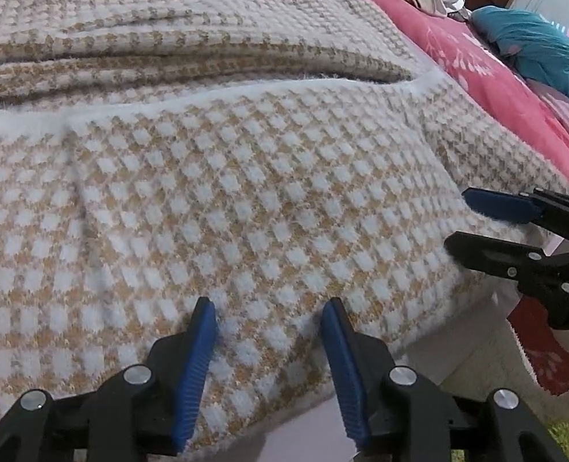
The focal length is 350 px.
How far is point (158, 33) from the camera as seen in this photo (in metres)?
0.18

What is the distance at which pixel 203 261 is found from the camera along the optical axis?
0.12 meters

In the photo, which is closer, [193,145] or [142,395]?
[142,395]

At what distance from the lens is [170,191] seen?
0.14 meters

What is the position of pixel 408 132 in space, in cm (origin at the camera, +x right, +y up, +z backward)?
(7.4, 5.8, -19.5)

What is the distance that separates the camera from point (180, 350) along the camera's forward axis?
88 millimetres

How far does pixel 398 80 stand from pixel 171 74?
0.19 meters

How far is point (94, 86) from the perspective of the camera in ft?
0.56

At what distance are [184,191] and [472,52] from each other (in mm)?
569

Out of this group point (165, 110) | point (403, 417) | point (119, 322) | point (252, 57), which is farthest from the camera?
point (252, 57)

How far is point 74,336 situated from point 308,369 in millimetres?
81

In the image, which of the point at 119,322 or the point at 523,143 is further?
the point at 523,143

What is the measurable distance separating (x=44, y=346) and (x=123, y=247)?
1.81 inches

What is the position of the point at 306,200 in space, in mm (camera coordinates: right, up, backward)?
(9, 13, -145)

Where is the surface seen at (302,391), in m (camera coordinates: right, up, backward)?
(0.007, -0.059, -0.121)

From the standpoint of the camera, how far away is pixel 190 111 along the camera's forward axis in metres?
0.16

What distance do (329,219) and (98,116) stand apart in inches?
4.54

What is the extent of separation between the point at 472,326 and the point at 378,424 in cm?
14.7

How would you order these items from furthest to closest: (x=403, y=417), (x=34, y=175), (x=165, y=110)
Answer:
(x=165, y=110) → (x=34, y=175) → (x=403, y=417)

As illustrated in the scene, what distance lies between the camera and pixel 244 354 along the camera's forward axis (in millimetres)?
113

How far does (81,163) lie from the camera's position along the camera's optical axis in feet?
0.42

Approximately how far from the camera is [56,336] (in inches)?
3.54
